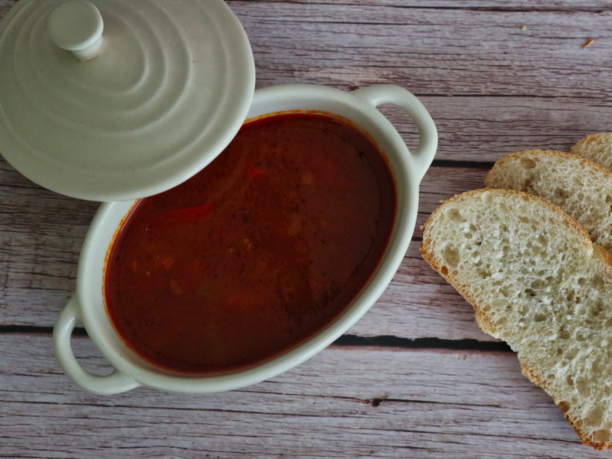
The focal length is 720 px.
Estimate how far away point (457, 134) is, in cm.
33.3
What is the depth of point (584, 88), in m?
0.338
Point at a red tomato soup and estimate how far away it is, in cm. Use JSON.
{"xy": [251, 246], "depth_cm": 29.1}
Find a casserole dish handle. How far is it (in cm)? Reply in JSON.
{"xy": [415, 113], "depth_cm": 28.9}
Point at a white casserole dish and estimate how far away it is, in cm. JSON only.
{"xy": [290, 359], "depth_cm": 27.3}
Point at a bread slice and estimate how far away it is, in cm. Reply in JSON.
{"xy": [552, 306], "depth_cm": 31.1}
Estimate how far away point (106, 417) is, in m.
0.323
